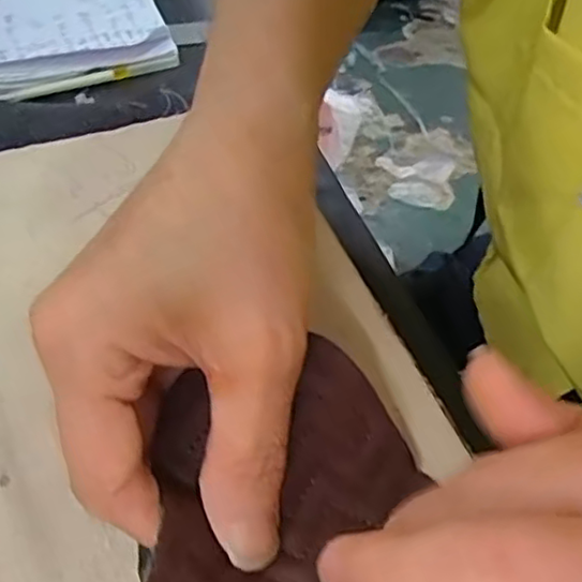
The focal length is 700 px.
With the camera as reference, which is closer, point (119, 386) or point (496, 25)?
point (119, 386)

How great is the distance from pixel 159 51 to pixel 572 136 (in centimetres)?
27.6

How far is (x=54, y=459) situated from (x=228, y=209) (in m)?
0.099

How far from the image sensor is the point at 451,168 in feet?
5.285

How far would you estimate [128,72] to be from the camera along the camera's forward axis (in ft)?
1.367

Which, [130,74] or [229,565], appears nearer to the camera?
[229,565]

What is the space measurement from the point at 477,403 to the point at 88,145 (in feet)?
0.755

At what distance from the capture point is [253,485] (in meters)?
0.179

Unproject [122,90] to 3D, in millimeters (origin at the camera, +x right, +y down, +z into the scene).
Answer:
(-98, -117, 403)

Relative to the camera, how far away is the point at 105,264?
0.171 metres

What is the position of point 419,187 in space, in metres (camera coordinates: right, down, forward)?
(0.281, -0.229, 1.559)

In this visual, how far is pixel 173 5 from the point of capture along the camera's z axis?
483mm

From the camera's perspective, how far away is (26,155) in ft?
1.055

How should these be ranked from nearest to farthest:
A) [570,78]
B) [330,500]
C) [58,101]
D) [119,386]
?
1. [119,386]
2. [330,500]
3. [570,78]
4. [58,101]

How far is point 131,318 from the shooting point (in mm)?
165

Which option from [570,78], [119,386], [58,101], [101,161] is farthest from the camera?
[58,101]

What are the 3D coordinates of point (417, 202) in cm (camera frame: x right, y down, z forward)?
(26.8, -19.0, 151.5)

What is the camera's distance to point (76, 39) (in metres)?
0.435

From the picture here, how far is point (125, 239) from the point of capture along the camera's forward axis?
173mm

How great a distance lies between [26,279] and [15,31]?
240mm

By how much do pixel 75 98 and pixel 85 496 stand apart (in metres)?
0.290

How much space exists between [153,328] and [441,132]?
1.665 m

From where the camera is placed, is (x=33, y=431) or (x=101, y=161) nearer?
(x=33, y=431)
